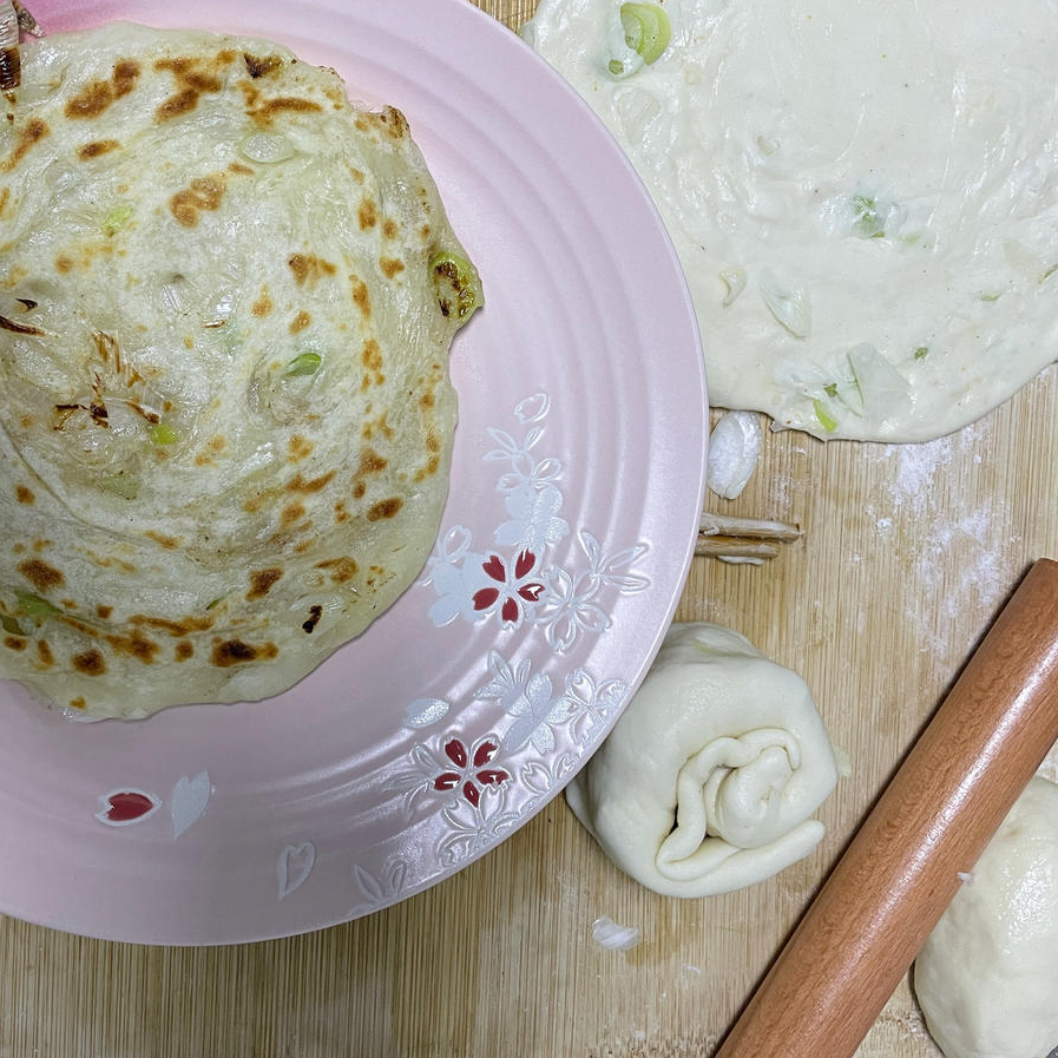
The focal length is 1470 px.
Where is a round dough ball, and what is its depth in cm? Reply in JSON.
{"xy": [710, 769], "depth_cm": 37.8}
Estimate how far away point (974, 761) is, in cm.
38.1
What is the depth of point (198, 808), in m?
0.353
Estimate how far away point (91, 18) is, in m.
0.333
